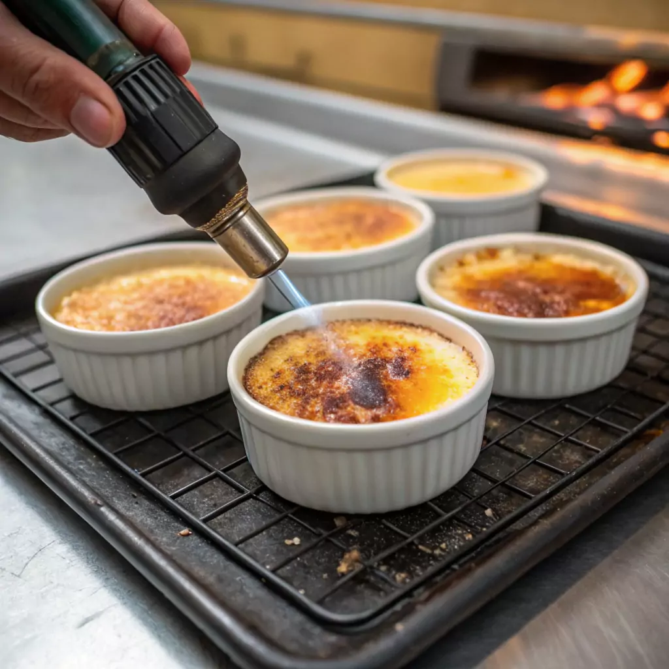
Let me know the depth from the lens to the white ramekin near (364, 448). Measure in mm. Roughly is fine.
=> The white ramekin near (364, 448) sits about 406 millimeters away.
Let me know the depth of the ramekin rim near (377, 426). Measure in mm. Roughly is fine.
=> The ramekin rim near (377, 426) sits about 404 millimeters away.
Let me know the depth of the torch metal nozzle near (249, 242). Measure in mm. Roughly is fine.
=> The torch metal nozzle near (249, 242) sits about 423 millimeters away.
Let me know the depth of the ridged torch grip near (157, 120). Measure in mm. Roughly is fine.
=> The ridged torch grip near (157, 120) sits about 382 millimeters away.
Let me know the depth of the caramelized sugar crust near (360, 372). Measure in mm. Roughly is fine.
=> The caramelized sugar crust near (360, 372) sits about 452 millimeters away.
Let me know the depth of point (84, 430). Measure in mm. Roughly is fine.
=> Point (84, 430) sits about 477 millimeters away.
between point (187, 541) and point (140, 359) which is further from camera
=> Point (140, 359) is more distant.
